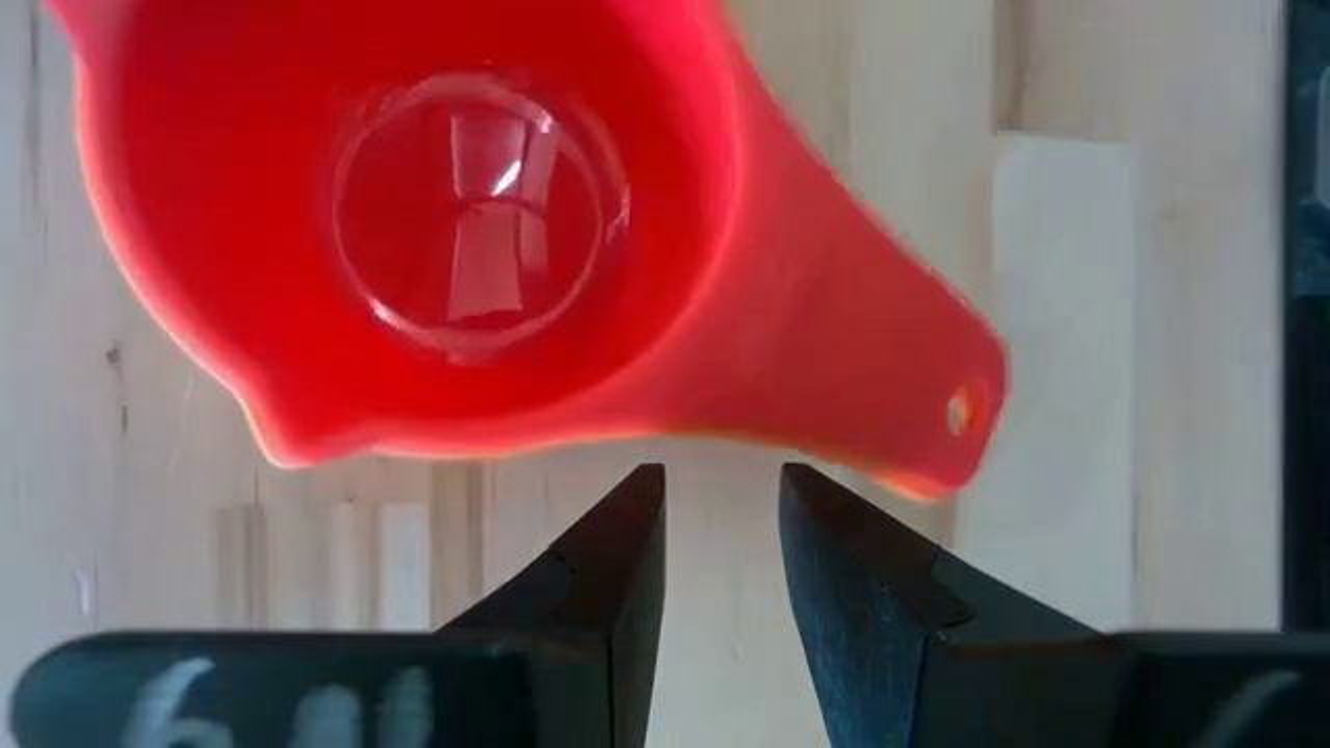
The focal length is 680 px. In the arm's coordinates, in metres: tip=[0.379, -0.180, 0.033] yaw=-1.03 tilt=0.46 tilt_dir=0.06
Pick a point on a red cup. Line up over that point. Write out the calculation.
Red cup: at (487, 229)
Where the gripper would land: (674, 475)
Gap right in the image ≈ -0.040 m
Gap up in the image ≈ 0.048 m
Image right, in the arm's axes = (cos(yaw), sin(yaw)) = (cos(-1.03), sin(-1.03)) = (0.515, -0.857)
Image up, in the arm's axes = (-sin(yaw), cos(yaw)) = (0.857, 0.515)
Move = gap right * image right + gap up * image up = -0.040 * (0.515, -0.857) + 0.048 * (0.857, 0.515) = (0.021, 0.059) m
Goal = tip + move = (0.379, -0.180) + (0.021, 0.059) = (0.400, -0.121) m
Length of the move = sqrt(0.021^2 + 0.059^2) = 0.063 m
Lined up before moving (within 0.02 m)? 0.063 >= 0.02, so no
